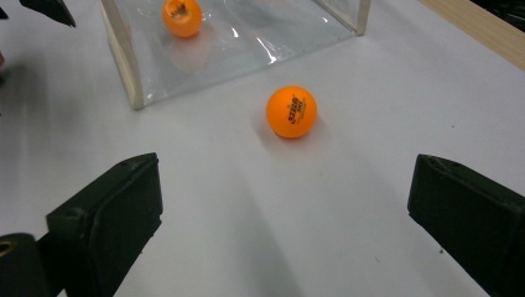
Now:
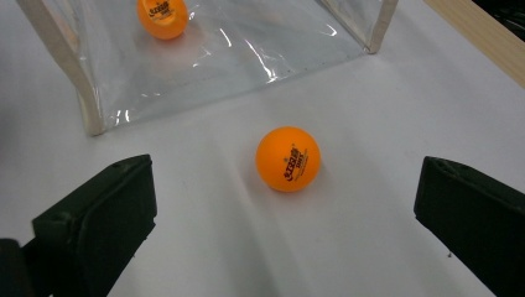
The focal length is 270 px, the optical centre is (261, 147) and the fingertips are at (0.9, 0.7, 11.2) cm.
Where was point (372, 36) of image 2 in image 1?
[357, 20]
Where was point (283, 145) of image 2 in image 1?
[286, 96]
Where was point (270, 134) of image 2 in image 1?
[275, 92]
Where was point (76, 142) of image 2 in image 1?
[124, 116]
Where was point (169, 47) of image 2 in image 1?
[188, 43]
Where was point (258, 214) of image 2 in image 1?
[269, 157]
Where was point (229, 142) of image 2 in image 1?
[244, 108]
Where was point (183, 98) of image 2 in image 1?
[205, 78]
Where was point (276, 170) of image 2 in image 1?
[282, 116]
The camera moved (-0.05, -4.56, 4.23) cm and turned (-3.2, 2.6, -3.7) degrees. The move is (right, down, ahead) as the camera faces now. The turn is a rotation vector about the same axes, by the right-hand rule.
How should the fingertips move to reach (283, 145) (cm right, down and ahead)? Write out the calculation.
Same point in image 1: (286, 96)
Lens distortion: small
Corrected for the turn = (286, 96) rotated by (3.2, -2.6, 3.7) degrees = (278, 82)
Disparity in y = 82 - 145 = -63 px
Pixels from centre = 82 - 147 = -65 px
Depth = (focal length * move down - pixels from centre * move ahead) / disparity = (270 * (-4.56) - (-65) * 4.23) / (-63) = (-1231.2 - (-274.95)) / (-63) = -956.25 / (-63) = 15.2 cm
Right of the camera = (x - centre x) * depth / focal length = (283 - 261) * 15.2 / 270 = 1.2 cm
Down from the camera = (y - centre y) * depth / focal length = (145 - 147) * 15.2 / 270 = -0.1 cm
From the fingertips = (right, down, depth) - fingertips = (1.2, -0.1, 15.2) - (0.9, 0.7, 11.2) = (0.3, -0.8, 4.0) cm
If I closed now, would that point be between the fingertips? no
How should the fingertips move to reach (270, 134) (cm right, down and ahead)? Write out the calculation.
Same point in image 1: (275, 92)
Lens distortion: small
Corrected for the turn = (275, 92) rotated by (3.2, -2.6, 3.7) degrees = (267, 77)
Disparity in y = 77 - 134 = -57 px
Pixels from centre = 77 - 147 = -70 px
Depth = (focal length * move down - pixels from centre * move ahead) / disparity = (270 * (-4.56) - (-70) * 4.23) / (-57) = (-1231.2 - (-296.1)) / (-57) = -935.1 / (-57) = 16.4 cm
Right of the camera = (x - centre x) * depth / focal length = (270 - 261) * 16.4 / 270 = 0.5 cm
Down from the camera = (y - centre y) * depth / focal length = (134 - 147) * 16.4 / 270 = -0.8 cm
From the fingertips = (right, down, depth) - fingertips = (0.5, -0.8, 16.4) - (0.9, 0.7, 11.2) = (-0.4, -1.5, 5.2) cm
If I closed now, would that point be between the fingertips? no
